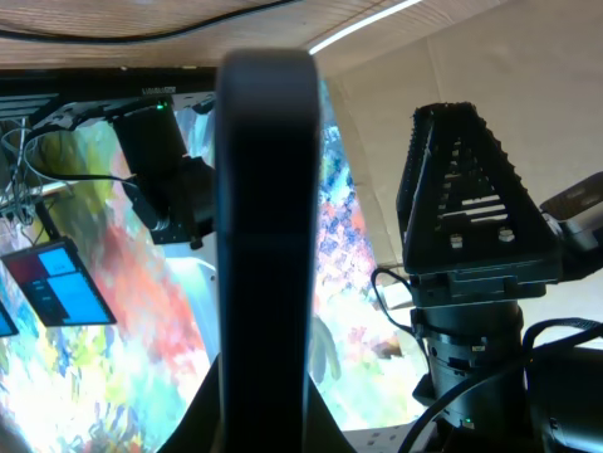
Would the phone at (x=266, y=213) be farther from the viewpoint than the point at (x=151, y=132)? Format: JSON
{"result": false}
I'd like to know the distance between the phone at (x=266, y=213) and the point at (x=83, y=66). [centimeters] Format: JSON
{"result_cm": 34.5}
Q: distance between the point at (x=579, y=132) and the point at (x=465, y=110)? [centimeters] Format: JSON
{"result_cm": 65.6}
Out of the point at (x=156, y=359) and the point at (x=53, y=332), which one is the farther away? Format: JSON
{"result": "point at (x=53, y=332)"}
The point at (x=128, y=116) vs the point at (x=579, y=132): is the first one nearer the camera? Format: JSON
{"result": true}
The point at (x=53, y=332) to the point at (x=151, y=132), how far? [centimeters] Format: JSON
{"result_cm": 203.1}
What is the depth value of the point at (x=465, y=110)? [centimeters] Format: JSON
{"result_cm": 19.7}
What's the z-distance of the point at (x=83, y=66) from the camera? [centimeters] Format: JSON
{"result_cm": 31.9}
